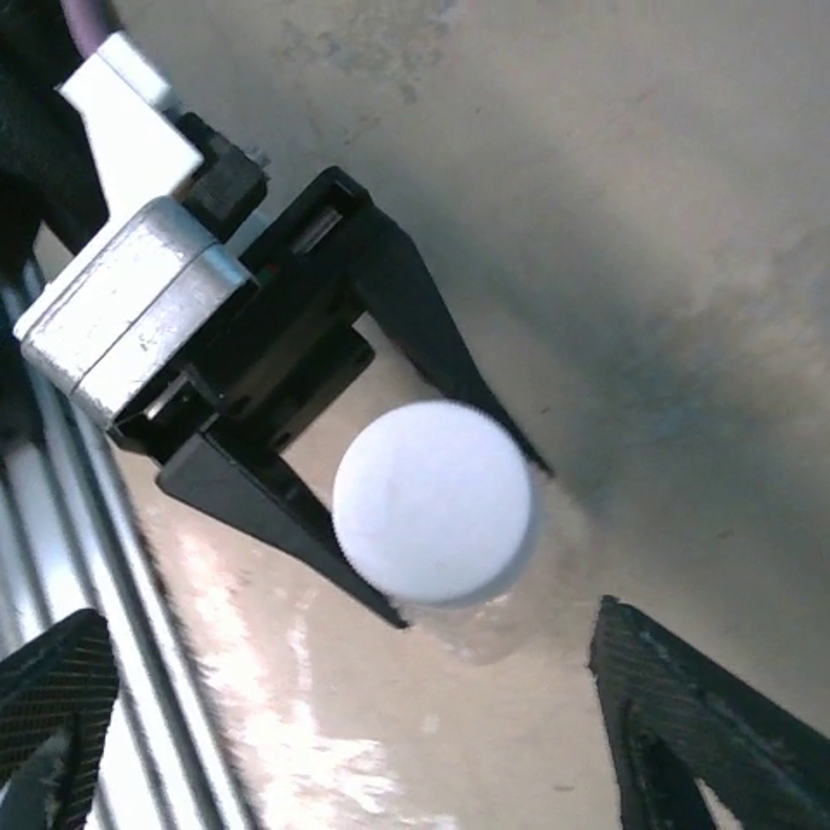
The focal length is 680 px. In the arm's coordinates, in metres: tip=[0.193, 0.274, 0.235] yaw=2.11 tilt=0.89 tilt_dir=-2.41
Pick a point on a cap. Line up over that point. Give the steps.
Cap: pixel (436, 502)
Going straight down, the gripper lands at: (474, 670)
Offset right in the image ≈ 0.010 m (measured in the arm's xy plane; from this camera angle, the point appears left of the landing spot)
Offset up in the image ≈ 0.027 m
Image right, in the arm's axes = (cos(yaw), sin(yaw)) = (cos(2.11), sin(2.11)) = (-0.513, 0.858)
Image up, in the arm's axes = (-sin(yaw), cos(yaw)) = (-0.858, -0.513)
Move = offset right · image right + offset up · image up = 0.010 · (-0.513, 0.858) + 0.027 · (-0.858, -0.513) = (-0.028, -0.005) m
Target = tip + move = (0.193, 0.274) + (-0.028, -0.005) = (0.165, 0.269) m
Distance to move = √((-0.028)² + (-0.005)²) = 0.028 m
Lined up to begin with (within 0.02 m)? 0.028 ≥ 0.02, so no
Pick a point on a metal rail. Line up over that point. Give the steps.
Metal rail: pixel (116, 571)
Going straight down, the gripper lands at: (474, 670)
Offset right in the image ≈ -0.191 m
Offset up in the image ≈ 0.053 m
Image right, in the arm's axes = (cos(yaw), sin(yaw)) = (cos(2.11), sin(2.11)) = (-0.513, 0.858)
Image up, in the arm's axes = (-sin(yaw), cos(yaw)) = (-0.858, -0.513)
Move = offset right · image right + offset up · image up = -0.191 · (-0.513, 0.858) + 0.053 · (-0.858, -0.513) = (0.053, -0.191) m
Target = tip + move = (0.193, 0.274) + (0.053, -0.191) = (0.246, 0.083) m
Distance to move = √(0.053² + (-0.191)²) = 0.198 m
Lined up to begin with (within 0.02 m)? 0.198 ≥ 0.02, so no
